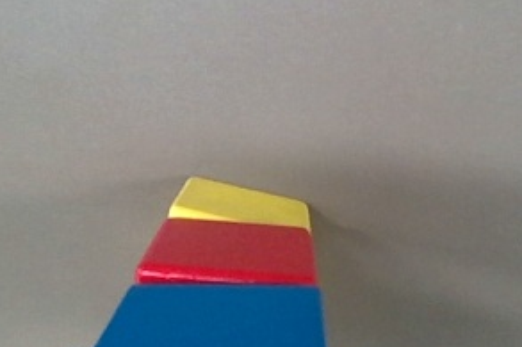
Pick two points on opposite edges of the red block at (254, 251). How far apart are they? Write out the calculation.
Actual size ≈ 4.7 cm
Opposite edges: (149, 250), (312, 253)
Size in pixels = sqrt((312 - 149)^2 + (253 - 250)^2) = 163 px
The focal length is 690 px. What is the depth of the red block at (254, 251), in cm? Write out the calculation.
Distance from the camera = focal length * actual size / size in pixels = 690 * 4.7 / 163 = 19.9 cm
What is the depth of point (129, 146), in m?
0.277
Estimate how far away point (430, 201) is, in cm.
27.6
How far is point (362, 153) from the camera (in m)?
0.273
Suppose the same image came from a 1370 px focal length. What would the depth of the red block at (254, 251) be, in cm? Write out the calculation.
Distance from the camera = focal length * actual size / size in pixels = 1370 * 4.7 / 163 = 39.5 cm
